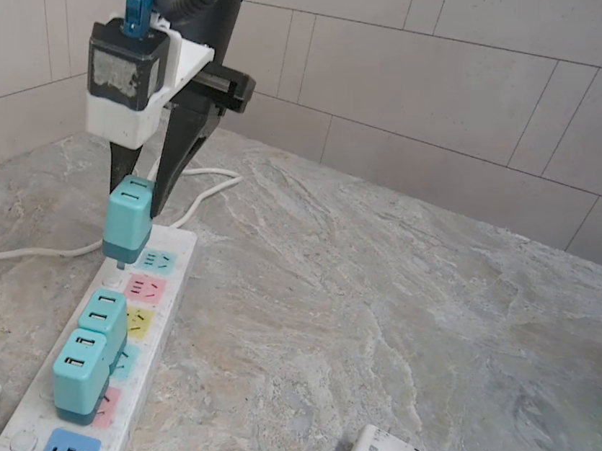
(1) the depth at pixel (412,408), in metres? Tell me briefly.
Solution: Maybe 0.414 metres.
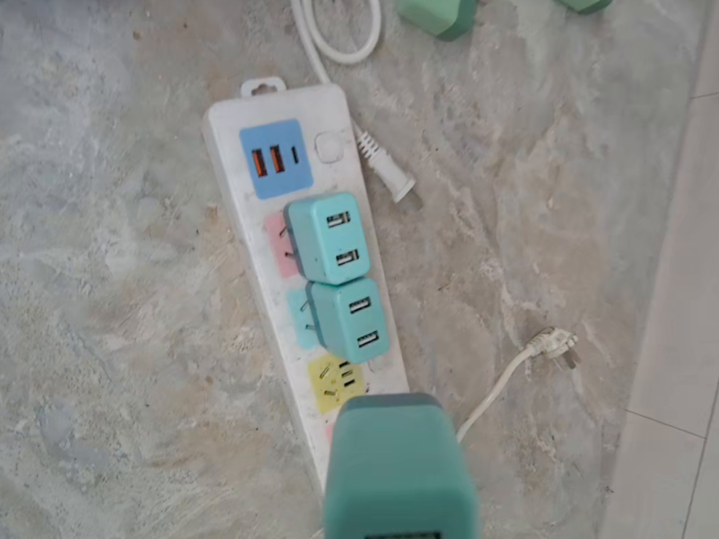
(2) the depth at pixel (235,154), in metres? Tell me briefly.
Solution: Maybe 0.264 metres.
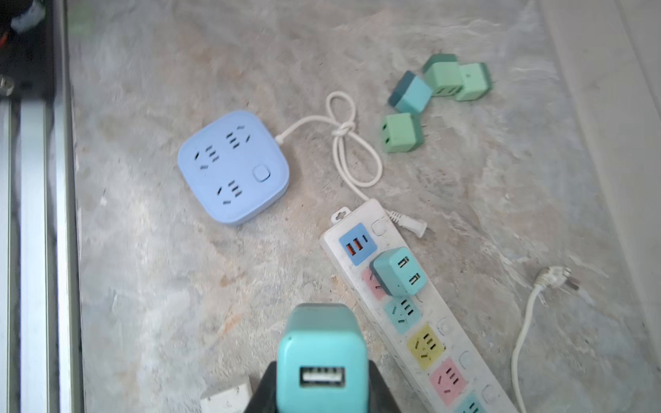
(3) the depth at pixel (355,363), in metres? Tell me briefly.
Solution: Maybe 0.068 metres.
